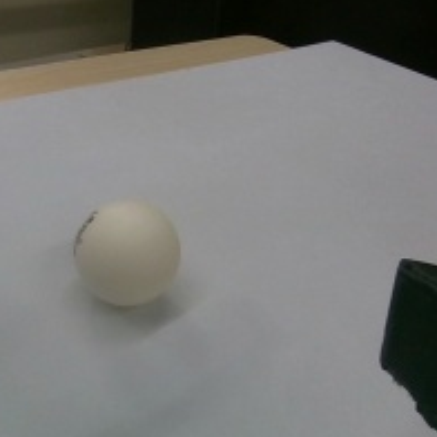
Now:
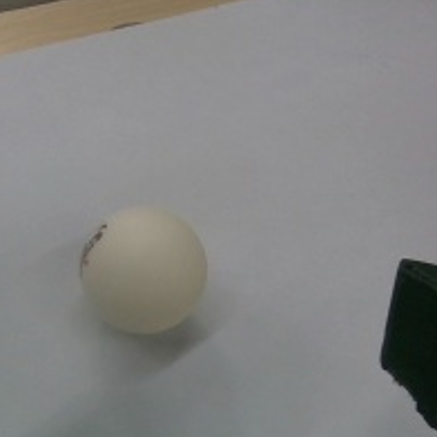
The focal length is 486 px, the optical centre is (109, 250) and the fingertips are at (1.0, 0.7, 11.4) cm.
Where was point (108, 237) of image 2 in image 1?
[98, 220]
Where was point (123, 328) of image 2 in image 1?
[110, 300]
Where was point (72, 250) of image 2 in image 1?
[64, 248]
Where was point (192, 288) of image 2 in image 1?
[170, 263]
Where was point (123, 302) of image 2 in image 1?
[111, 272]
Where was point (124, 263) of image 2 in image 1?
[112, 240]
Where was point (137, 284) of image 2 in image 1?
[123, 257]
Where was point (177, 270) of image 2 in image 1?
[157, 247]
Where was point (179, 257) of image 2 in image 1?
[158, 237]
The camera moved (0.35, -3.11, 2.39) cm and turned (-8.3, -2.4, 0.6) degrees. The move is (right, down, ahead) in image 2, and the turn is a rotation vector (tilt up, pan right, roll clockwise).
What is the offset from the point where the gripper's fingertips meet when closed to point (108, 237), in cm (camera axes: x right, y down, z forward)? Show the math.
Match in image 1: (98, 220)
Lens distortion: small
Without the rotation = (98, 220) rotated by (8.3, 2.4, -0.6) degrees = (118, 148)
Disparity in y = 148 - 237 = -89 px
Pixels from centre = 148 - 250 = -102 px
Depth = (focal length × move down - pixels from centre × move ahead) / disparity = (486 × (-3.11) - (-102) × 2.39) / (-89) = (-1511.46 - (-243.78)) / (-89) = -1267.68 / (-89) = 14.2 cm
Right of the camera = (x - centre x) × depth / focal length = (108 - 109) × 14.2 / 486 = 0.0 cm
Down from the camera = (y - centre y) × depth / focal length = (237 - 250) × 14.2 / 486 = -0.4 cm
Offset = (right, down, depth) - fingertips = (0.0, -0.4, 14.2) - (1.0, 0.7, 11.4) = (-1.0, -1.1, 2.8) cm
Between the fingers? no
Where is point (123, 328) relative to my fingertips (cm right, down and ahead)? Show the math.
Match in image 1: (110, 300)
Lens distortion: small
Without the rotation = (110, 300) rotated by (8.3, 2.4, -0.6) degrees = (131, 229)
Disparity in y = 229 - 328 = -99 px
Pixels from centre = 229 - 250 = -21 px
Depth = (focal length × move down - pixels from centre × move ahead) / disparity = (486 × (-3.11) - (-21) × 2.39) / (-99) = (-1511.46 - (-50.19)) / (-99) = -1461.27 / (-99) = 14.8 cm
Right of the camera = (x - centre x) × depth / focal length = (123 - 109) × 14.8 / 486 = 0.4 cm
Down from the camera = (y - centre y) × depth / focal length = (328 - 250) × 14.8 / 486 = 2.4 cm
Offset = (right, down, depth) - fingertips = (0.4, 2.4, 14.8) - (1.0, 0.7, 11.4) = (-0.6, 1.7, 3.4) cm
Between the fingers? no
